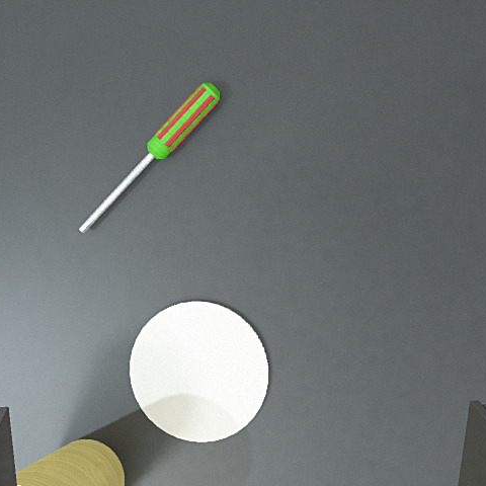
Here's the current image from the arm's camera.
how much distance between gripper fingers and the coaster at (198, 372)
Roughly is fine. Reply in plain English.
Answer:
The gap between the jaw tips and the coaster is about 0.29 meters.
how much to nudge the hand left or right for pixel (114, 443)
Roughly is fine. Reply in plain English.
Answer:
To be in line with pixel (114, 443), the fingertips should slide 0.05 meters left.
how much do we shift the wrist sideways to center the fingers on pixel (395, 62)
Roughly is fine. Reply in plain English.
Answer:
Taken left-right from the claw, pixel (395, 62) is located 0.12 meters right.
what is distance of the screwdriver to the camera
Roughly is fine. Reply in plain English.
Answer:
From the lens, the screwdriver is about 0.40 meters away.
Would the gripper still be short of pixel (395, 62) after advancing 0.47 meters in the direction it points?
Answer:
No.
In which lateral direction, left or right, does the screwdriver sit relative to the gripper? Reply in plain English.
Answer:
Horizontally, the screwdriver is offset from the gripper to the left.
